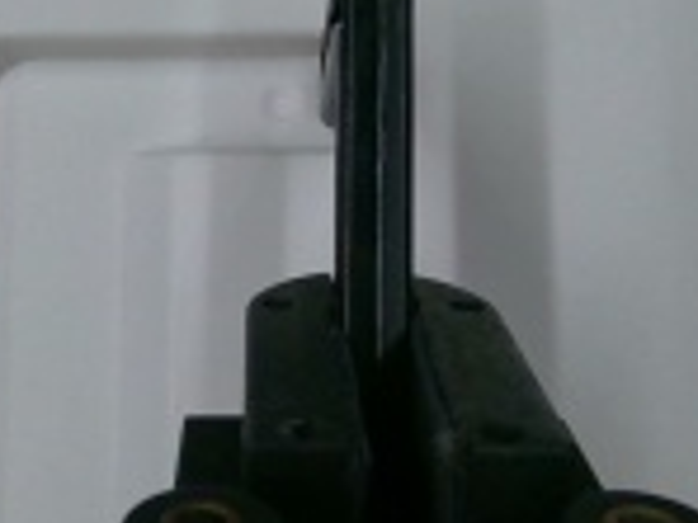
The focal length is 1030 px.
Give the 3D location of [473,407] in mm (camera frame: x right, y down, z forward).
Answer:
(10, 12, 83)

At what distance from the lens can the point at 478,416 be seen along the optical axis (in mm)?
81

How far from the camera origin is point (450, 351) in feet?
0.303

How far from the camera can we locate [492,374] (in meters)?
0.089

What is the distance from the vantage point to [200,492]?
7.5 cm

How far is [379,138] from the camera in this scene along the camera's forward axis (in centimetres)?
10.0

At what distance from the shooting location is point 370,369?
0.097 metres

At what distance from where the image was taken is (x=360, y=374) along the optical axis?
97mm

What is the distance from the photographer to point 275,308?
0.358 ft

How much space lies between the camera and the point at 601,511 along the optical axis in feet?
0.244

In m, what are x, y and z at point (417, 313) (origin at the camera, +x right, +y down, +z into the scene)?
(0.007, 0.005, 0.103)
